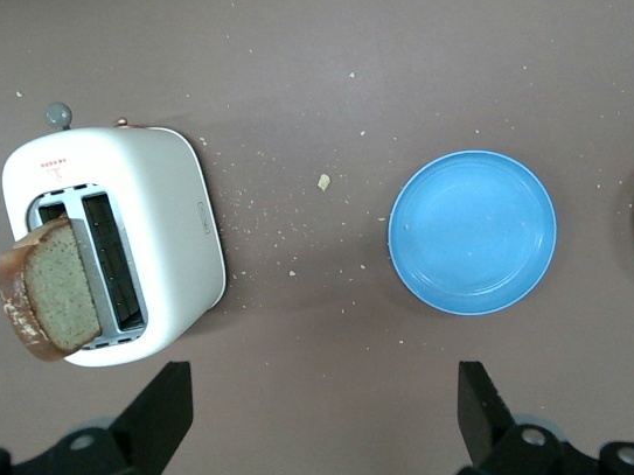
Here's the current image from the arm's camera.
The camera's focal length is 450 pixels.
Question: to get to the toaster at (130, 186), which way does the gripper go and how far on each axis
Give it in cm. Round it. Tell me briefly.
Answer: 19 centimetres left, 5 centimetres up and 24 centimetres forward.

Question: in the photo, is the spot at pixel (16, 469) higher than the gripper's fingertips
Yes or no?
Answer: No.

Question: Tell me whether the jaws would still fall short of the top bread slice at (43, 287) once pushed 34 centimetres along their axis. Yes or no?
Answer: no

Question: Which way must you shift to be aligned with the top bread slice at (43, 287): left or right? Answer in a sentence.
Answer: The answer is left.

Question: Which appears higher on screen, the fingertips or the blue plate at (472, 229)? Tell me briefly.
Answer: In the picture, the blue plate at (472, 229) appears higher than the fingertips.

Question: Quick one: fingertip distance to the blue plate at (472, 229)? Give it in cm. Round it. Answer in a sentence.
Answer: I estimate 42 centimetres.

